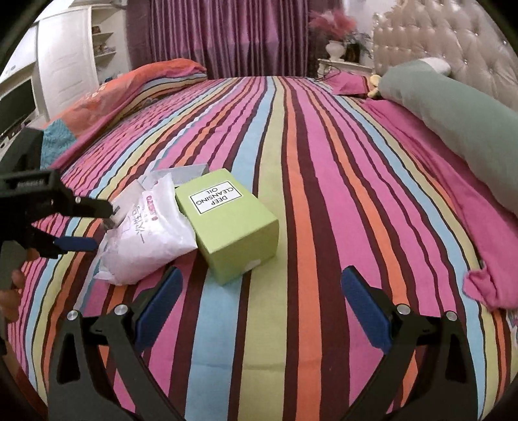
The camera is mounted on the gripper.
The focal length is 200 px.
Would rotating the camera to the right push the bag located at [149, 239] further from the centre of view?
Yes
If the wrist turned the camera away from the bag located at [149, 239], would it be turning right or left?
Right
